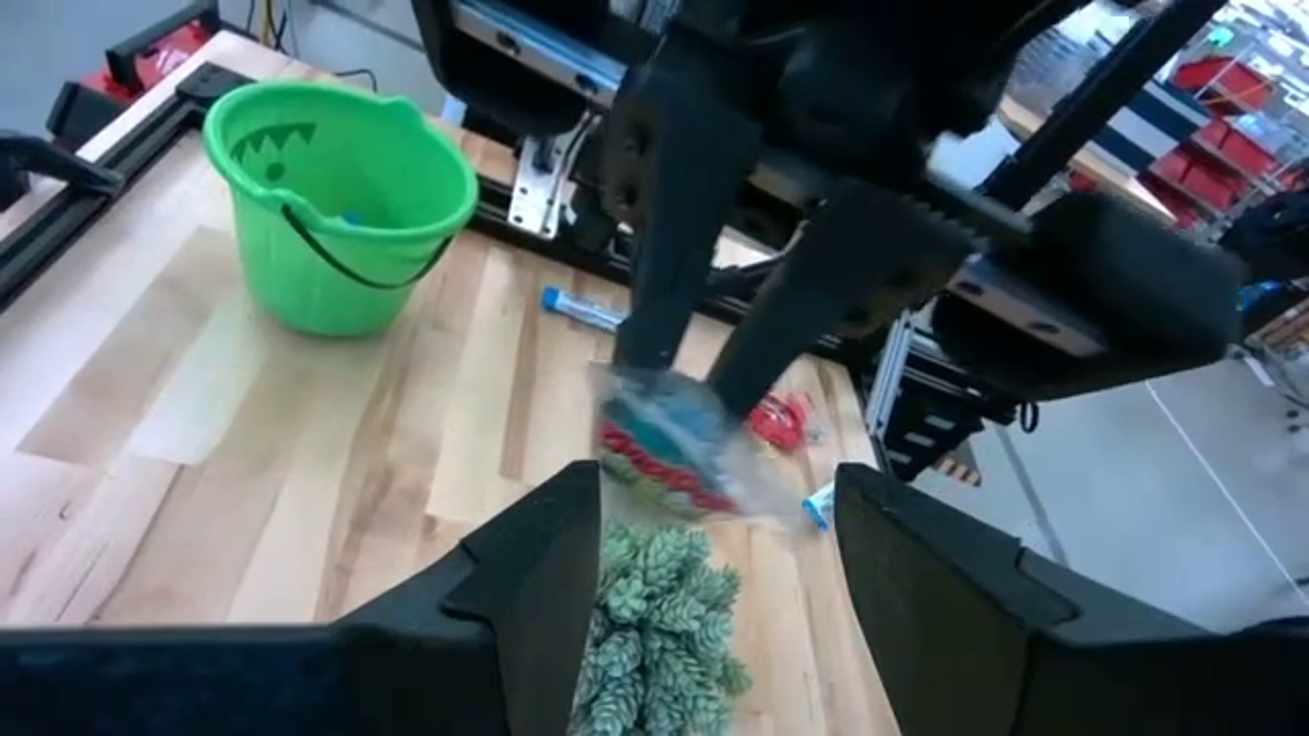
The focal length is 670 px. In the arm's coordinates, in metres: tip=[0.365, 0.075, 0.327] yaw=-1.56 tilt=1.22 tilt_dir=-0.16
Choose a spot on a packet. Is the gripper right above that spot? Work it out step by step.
Packet: at (665, 440)
Spot straight below the gripper: below the picture
Error right in the picture ≈ -0.006 m
Error up in the picture ≈ 0.016 m
Picture right, in the arm's axes = (cos(yaw), sin(yaw)) = (cos(-1.56), sin(-1.56)) = (0.011, -1.000)
Picture up, in the arm's axes = (-sin(yaw), cos(yaw)) = (1.000, 0.011)
Move = error right × picture right + error up × picture up = -0.006 × (0.011, -1.000) + 0.016 × (1.000, 0.011) = (0.016, 0.006) m
Goal = tip + move = (0.365, 0.075) + (0.016, 0.006) = (0.381, 0.081) m
Length of the move = √(0.016² + 0.006²) = 0.017 m
Lined up (within 0.02 m)? 0.017 < 0.02, so yes
